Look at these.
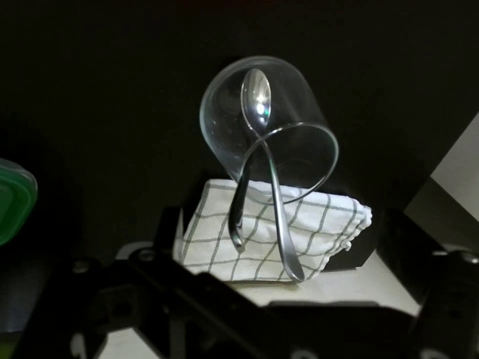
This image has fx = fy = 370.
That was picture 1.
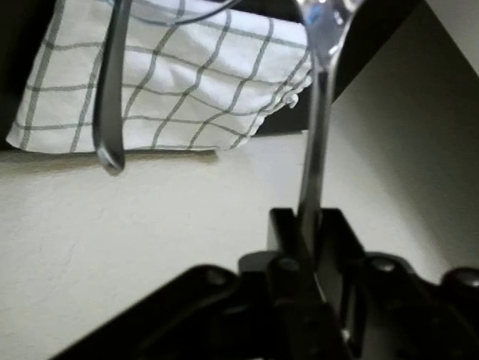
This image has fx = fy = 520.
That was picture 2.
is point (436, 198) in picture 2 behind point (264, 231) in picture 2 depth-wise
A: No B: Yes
B: Yes
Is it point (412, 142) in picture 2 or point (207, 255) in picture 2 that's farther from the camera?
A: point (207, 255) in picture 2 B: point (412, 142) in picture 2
B: point (412, 142) in picture 2
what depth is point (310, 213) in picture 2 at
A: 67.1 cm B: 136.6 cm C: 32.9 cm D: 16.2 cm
D: 16.2 cm
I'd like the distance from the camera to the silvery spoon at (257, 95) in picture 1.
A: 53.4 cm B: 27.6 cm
B: 27.6 cm
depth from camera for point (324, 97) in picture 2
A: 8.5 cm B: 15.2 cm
B: 15.2 cm
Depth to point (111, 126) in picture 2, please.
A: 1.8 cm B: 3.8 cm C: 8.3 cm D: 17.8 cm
D: 17.8 cm
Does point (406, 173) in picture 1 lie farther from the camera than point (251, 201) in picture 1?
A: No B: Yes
B: Yes
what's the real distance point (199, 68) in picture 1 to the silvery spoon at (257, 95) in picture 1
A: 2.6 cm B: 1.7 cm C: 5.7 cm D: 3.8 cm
C: 5.7 cm
